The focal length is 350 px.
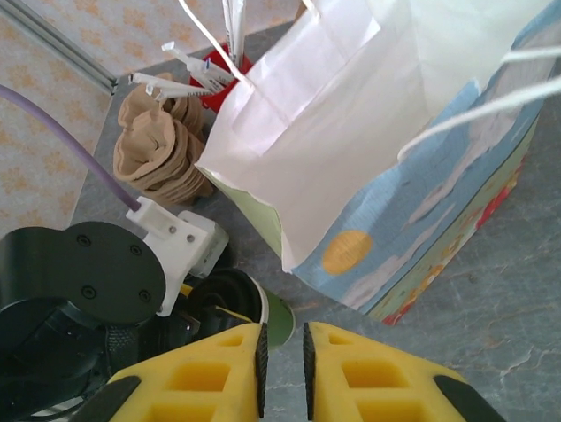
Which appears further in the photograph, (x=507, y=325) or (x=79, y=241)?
(x=507, y=325)

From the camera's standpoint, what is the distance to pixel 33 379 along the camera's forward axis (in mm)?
162

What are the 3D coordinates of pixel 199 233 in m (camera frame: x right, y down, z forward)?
(-0.061, 0.017, 0.261)

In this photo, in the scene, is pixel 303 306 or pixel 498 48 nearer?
pixel 498 48

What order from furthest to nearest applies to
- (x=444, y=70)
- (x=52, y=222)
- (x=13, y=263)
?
(x=52, y=222) → (x=444, y=70) → (x=13, y=263)

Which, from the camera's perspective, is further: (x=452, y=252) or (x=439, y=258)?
(x=452, y=252)

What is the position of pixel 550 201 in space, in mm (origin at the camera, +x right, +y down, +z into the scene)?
(283, -10, 356)

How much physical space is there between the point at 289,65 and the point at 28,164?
73.5cm

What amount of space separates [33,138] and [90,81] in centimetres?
22.0

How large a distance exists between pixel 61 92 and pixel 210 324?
799 millimetres

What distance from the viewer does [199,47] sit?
0.766 m

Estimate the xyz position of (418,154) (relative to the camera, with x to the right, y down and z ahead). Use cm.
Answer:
(6.6, -2.7, 16.4)

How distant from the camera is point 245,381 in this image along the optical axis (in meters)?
0.064

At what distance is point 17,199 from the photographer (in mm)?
719

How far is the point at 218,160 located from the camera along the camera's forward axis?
22.8cm

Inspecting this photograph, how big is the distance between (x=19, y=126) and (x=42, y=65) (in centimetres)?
15.6

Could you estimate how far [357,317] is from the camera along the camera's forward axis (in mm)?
403

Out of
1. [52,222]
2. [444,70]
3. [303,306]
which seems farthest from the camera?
[52,222]

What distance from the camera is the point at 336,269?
7.41 inches

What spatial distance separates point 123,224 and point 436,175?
600 millimetres

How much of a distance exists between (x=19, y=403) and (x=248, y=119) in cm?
20.5

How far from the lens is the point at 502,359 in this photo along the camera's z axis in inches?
12.97

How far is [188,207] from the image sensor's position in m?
0.591
